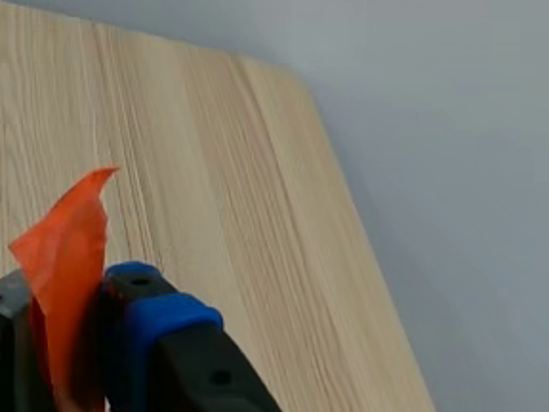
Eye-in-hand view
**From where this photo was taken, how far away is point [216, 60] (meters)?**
roughly 0.736 m

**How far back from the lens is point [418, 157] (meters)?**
roughly 0.808 m

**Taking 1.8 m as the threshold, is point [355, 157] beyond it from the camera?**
no

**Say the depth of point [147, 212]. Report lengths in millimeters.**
roughly 566 mm

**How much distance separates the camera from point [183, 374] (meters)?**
roughly 0.089 m

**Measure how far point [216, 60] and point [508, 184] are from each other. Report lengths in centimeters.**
roughly 32.1 cm

